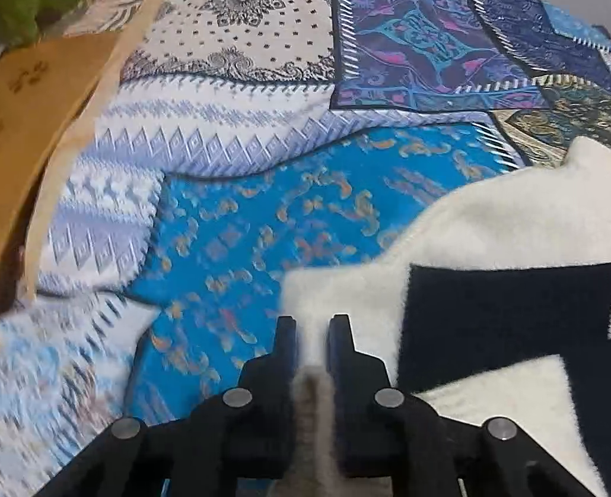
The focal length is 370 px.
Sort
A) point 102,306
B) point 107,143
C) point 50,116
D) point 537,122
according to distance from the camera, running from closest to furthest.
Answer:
point 102,306
point 537,122
point 107,143
point 50,116

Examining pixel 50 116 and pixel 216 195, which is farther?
pixel 50 116

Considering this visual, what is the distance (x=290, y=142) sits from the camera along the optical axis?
0.285 m

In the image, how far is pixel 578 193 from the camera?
0.149 m

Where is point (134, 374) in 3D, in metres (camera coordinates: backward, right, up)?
(-0.172, -0.091, -0.068)

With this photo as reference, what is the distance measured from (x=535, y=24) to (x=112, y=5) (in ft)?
2.615

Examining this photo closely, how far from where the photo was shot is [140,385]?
0.168m

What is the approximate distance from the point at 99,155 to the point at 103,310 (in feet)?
0.471

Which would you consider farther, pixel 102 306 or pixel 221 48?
pixel 221 48

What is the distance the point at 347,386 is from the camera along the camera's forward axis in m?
0.086

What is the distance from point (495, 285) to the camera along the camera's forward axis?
0.423 feet

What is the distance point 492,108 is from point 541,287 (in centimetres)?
20.3

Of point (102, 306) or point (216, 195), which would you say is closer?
point (102, 306)

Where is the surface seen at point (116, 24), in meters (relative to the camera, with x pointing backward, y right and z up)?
(-0.514, -0.354, 0.410)

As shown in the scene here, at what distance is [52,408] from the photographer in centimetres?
15.1

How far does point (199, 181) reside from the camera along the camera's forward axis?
28.3 cm

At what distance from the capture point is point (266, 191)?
0.863 ft

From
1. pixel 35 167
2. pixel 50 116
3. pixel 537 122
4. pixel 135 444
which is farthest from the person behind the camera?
pixel 50 116

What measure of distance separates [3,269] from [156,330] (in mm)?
224

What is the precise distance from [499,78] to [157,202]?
1.105 feet

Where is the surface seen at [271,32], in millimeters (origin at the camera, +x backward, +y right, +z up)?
(-349, -39, 236)

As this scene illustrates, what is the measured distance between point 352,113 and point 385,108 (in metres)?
0.028

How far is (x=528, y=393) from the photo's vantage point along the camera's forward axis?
0.349 ft
